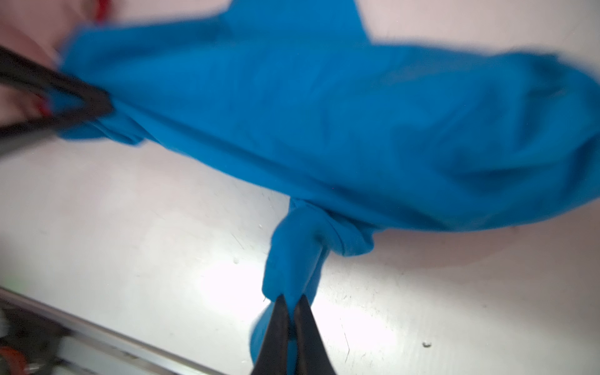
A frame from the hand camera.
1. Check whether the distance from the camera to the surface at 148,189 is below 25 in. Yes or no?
Yes.
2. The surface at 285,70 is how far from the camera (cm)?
Around 18.3 cm.
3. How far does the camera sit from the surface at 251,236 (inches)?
Around 8.8 in.
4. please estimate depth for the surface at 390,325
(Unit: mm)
Around 191 mm.
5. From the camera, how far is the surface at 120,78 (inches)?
Around 6.5 in.
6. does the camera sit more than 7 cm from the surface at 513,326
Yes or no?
Yes.
